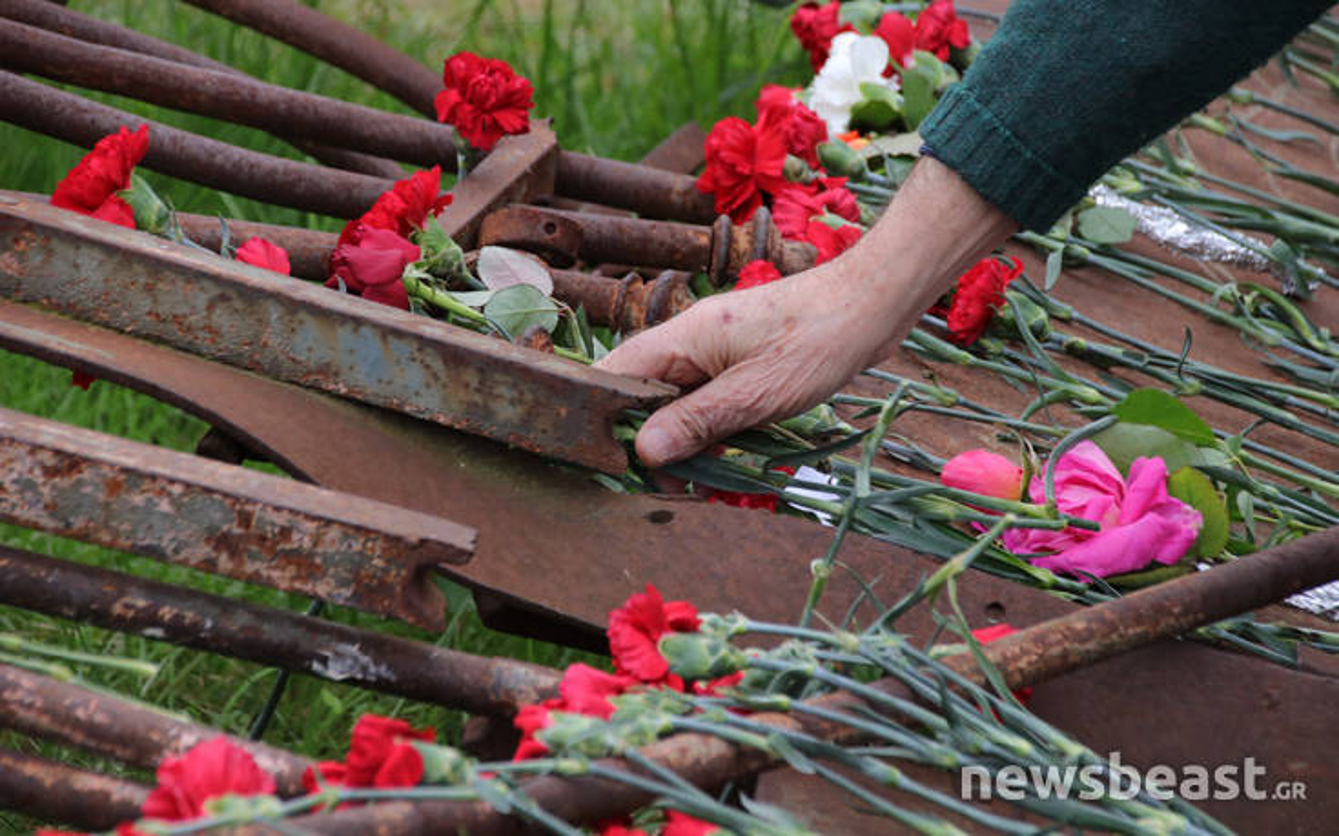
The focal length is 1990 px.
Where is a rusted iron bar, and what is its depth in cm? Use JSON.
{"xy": [664, 243], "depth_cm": 156.1}
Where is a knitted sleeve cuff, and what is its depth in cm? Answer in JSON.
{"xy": [997, 161], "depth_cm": 126.1}
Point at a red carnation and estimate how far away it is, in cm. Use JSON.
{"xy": [204, 780], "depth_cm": 92.6}
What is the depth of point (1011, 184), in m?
1.269
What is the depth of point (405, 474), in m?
1.191
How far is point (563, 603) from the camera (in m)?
1.163
